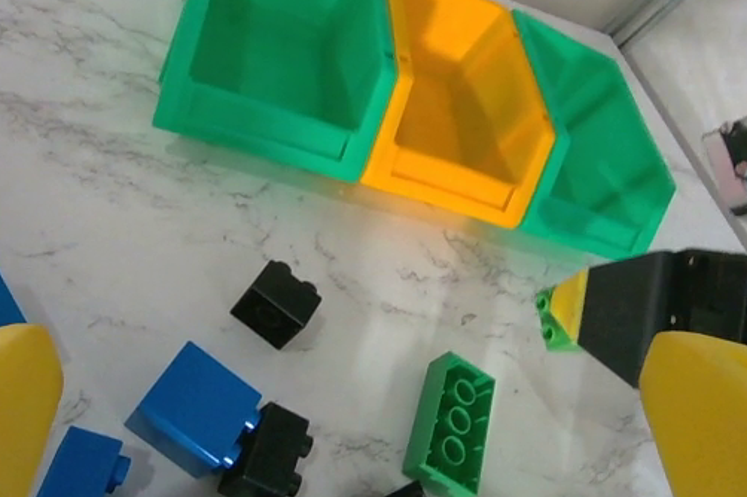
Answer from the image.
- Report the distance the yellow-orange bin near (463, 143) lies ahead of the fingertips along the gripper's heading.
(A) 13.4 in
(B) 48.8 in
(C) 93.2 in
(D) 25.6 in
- A
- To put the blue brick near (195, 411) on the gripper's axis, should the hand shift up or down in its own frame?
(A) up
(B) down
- B
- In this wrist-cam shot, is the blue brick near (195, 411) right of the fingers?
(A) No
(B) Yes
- A
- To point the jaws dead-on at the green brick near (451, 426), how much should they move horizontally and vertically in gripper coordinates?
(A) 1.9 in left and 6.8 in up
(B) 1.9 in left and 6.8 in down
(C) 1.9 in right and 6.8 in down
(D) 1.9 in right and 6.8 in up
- C
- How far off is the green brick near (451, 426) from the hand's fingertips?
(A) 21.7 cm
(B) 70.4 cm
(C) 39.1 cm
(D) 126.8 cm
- A
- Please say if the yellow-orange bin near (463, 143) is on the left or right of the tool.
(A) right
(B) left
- A
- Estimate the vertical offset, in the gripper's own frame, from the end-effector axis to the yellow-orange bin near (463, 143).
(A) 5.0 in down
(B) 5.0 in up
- A
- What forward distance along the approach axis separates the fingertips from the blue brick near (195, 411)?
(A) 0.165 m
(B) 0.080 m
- B
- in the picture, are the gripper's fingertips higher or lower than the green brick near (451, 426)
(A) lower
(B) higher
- B
